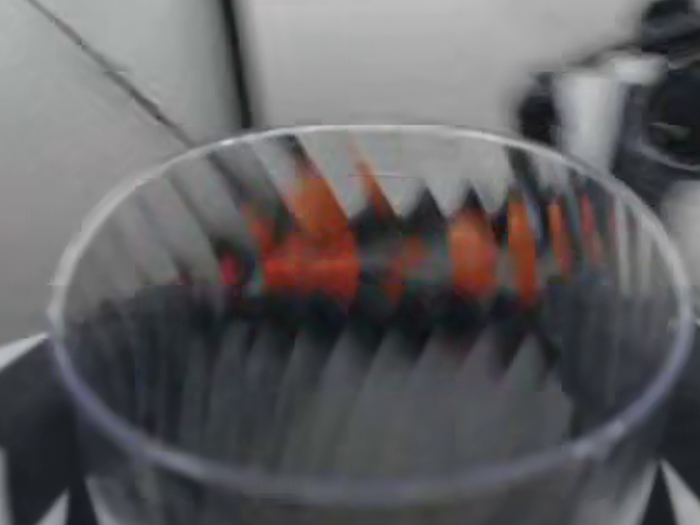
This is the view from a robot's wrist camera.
Where along the depth axis is the spot at pixel column 55, row 75, counting from the camera? Round it. Answer: about 0.70 m
Now find how far the spot at pixel column 540, row 59 is from the spot at pixel column 27, row 99. Round it. Answer: about 0.45 m
Of the spot at pixel column 27, row 99 and the spot at pixel column 397, row 72, which has the smaller depth? Answer: the spot at pixel column 27, row 99
For this image, determine the depth of the spot at pixel column 275, row 102. Round it. Answer: about 0.96 m
